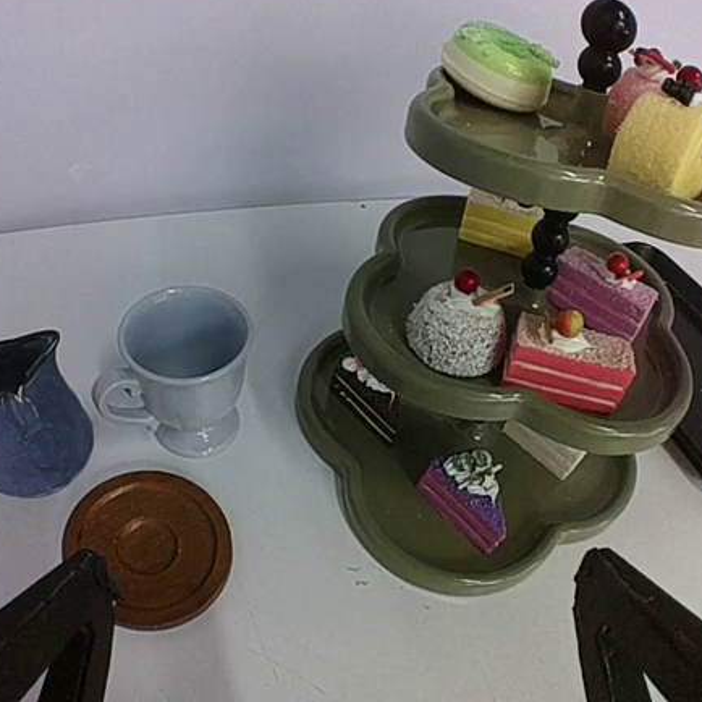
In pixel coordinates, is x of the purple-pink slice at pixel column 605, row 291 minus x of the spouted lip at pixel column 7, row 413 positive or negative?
positive
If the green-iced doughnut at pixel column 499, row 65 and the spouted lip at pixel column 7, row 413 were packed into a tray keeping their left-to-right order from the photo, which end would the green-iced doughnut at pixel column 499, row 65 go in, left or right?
right
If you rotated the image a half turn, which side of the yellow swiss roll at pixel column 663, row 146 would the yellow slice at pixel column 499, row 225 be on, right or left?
right
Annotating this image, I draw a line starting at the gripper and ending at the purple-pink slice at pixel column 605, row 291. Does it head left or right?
right
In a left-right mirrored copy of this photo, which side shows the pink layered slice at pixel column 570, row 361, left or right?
left
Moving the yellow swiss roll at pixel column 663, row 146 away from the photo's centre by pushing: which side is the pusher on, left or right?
left
